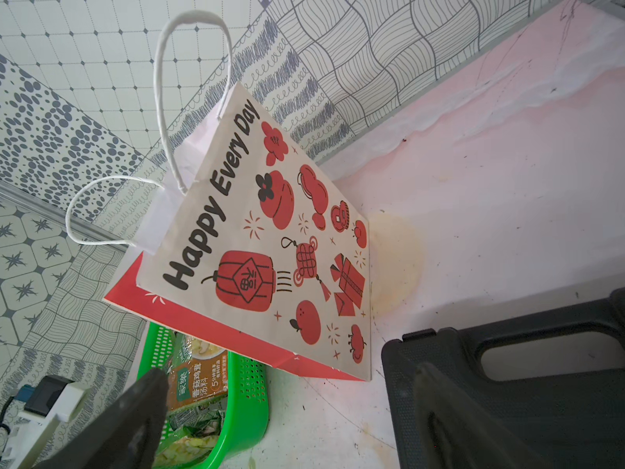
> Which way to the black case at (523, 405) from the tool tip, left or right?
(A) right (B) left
A
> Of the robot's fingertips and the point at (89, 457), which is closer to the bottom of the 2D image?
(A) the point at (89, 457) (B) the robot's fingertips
A
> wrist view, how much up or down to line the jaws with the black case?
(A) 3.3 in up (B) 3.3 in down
B
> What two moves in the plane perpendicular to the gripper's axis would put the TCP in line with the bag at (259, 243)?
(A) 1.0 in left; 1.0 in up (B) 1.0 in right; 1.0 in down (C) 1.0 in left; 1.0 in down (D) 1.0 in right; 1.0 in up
C
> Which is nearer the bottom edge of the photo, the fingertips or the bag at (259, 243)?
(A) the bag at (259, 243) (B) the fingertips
B
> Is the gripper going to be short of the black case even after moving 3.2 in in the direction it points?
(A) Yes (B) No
B
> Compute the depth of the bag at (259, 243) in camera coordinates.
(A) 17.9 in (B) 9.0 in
B
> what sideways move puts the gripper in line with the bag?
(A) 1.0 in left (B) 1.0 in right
A
